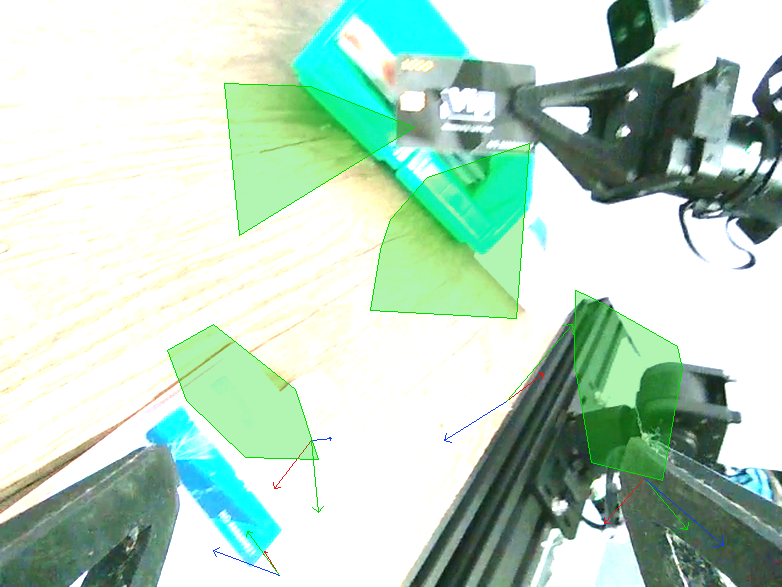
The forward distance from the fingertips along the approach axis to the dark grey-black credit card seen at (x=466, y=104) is 8.8 inches.
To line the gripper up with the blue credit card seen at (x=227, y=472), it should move 3.4 inches left and 4.4 inches down.
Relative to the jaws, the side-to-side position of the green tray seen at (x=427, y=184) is 1.1 inches right.
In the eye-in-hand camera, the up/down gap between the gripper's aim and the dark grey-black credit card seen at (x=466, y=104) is 2.2 inches up.
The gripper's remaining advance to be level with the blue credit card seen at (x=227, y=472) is 4.4 inches.
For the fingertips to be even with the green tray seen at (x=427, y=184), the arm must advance 14.3 inches.
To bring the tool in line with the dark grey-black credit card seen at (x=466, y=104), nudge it right.
